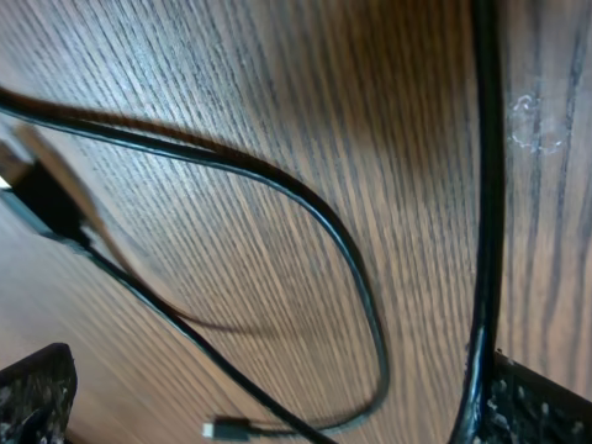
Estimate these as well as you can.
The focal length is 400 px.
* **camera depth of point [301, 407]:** 22 cm.
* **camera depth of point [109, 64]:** 11 cm.
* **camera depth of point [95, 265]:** 17 cm.
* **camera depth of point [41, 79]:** 12 cm.
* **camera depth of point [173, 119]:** 12 cm.
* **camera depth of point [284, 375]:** 20 cm.
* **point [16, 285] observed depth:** 19 cm.
